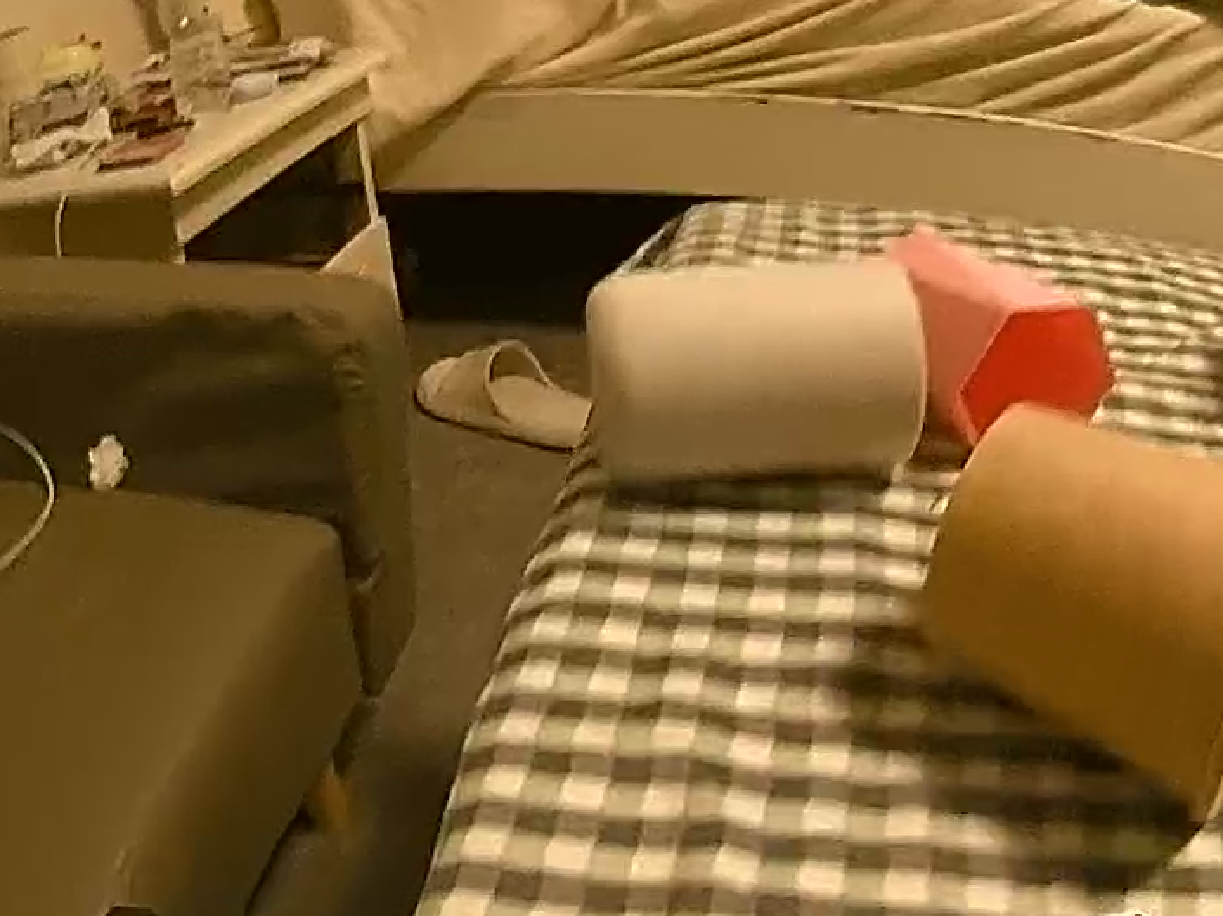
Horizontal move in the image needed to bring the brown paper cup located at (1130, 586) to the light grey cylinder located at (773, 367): left.
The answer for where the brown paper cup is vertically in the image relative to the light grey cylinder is down.
